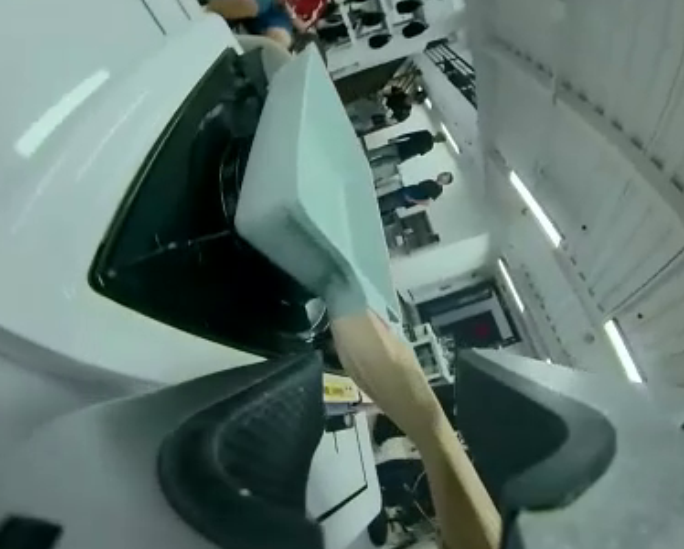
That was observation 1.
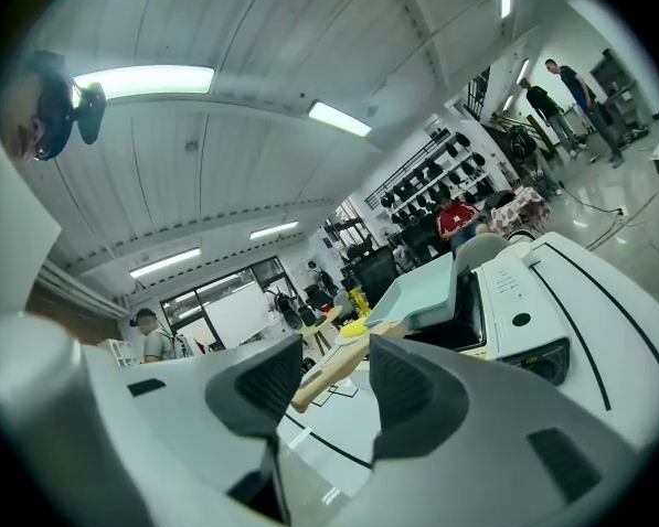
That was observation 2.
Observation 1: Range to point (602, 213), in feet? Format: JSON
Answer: {"result_ft": 6.5}
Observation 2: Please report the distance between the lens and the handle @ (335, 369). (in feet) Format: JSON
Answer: {"result_ft": 0.5}
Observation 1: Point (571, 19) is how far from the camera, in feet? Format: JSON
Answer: {"result_ft": 3.9}
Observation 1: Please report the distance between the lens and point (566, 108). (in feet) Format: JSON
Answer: {"result_ft": 5.6}
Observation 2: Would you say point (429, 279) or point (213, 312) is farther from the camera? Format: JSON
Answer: {"result": "point (213, 312)"}
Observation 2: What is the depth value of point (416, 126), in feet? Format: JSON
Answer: {"result_ft": 8.3}
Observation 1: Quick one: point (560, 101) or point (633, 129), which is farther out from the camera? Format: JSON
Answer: {"result": "point (560, 101)"}
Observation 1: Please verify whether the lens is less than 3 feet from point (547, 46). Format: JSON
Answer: {"result": false}
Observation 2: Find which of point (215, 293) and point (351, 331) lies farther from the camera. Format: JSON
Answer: {"result": "point (215, 293)"}
